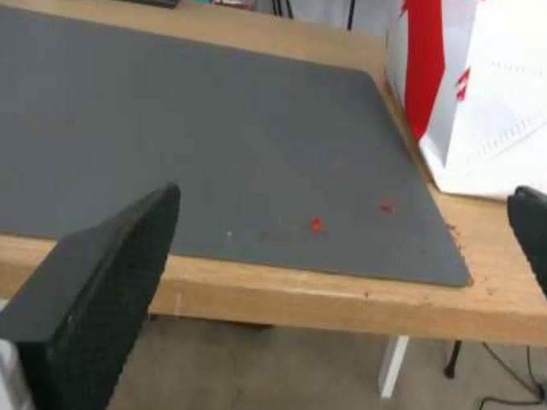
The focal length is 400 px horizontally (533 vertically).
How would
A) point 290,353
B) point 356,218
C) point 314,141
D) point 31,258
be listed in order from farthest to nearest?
1. point 290,353
2. point 314,141
3. point 356,218
4. point 31,258

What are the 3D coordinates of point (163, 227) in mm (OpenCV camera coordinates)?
(-30, 5, 111)

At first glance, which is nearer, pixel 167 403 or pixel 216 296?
pixel 216 296

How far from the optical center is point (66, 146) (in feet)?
1.051

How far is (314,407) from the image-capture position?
1.167 m

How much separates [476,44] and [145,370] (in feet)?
3.715

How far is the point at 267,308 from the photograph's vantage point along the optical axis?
23.7 centimetres

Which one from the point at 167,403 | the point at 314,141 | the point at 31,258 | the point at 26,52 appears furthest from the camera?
the point at 167,403

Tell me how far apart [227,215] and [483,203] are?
226 mm

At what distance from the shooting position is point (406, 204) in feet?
1.037

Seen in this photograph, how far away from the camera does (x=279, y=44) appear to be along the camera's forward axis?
0.656 meters

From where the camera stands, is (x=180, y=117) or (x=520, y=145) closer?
(x=520, y=145)

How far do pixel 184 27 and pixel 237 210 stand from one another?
1.411ft

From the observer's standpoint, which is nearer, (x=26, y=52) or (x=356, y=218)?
(x=356, y=218)

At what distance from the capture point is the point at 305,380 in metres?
1.227

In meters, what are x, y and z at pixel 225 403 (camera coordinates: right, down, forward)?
(-0.132, 0.424, 1.144)

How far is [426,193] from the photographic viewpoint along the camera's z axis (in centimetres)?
33.4

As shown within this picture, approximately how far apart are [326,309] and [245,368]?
1055mm

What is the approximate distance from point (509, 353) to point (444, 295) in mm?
1463

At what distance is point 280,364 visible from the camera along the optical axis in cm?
126.1

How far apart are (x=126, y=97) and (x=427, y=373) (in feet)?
4.066

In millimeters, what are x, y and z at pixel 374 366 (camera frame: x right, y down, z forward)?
(342, 407, 1295)

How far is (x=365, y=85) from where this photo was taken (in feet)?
1.785
